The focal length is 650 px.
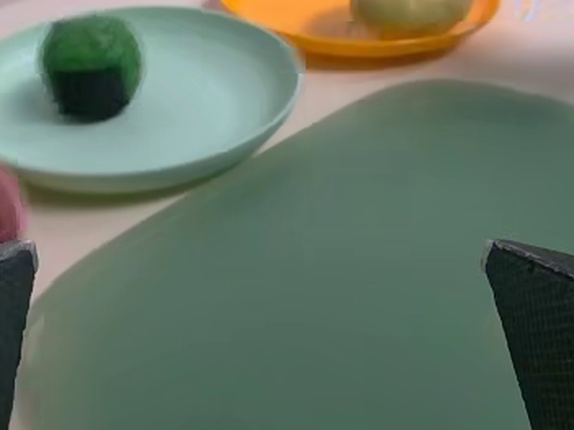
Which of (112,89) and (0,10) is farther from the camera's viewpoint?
(0,10)

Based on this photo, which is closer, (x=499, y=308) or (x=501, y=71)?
(x=499, y=308)

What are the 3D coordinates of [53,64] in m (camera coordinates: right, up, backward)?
(-0.124, 0.080, -0.329)

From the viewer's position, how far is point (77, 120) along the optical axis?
0.345 metres

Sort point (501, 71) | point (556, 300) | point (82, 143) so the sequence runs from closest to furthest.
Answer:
point (556, 300)
point (82, 143)
point (501, 71)

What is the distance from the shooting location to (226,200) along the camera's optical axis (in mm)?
299

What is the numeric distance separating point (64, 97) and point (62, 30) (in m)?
0.036

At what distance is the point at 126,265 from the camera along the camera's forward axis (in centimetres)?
26.0

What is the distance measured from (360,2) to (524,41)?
0.374ft

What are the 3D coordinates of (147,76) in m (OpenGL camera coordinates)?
(-0.085, 0.085, -0.388)

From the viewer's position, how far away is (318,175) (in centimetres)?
31.7

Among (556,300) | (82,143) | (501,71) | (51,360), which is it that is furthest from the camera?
(501,71)

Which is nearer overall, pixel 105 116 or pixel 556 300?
pixel 556 300

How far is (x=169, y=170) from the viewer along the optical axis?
0.288 m

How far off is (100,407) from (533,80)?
320 millimetres

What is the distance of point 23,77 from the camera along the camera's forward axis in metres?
0.371

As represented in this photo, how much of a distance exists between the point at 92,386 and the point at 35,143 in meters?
0.161

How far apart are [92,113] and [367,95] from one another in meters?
0.156

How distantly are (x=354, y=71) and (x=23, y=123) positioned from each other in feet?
0.659

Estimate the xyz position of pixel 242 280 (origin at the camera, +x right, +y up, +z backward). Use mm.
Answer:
(-18, -26, -258)

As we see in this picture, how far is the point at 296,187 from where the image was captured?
1.016 feet

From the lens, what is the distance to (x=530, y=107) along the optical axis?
1.236 ft

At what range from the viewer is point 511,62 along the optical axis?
0.422 metres
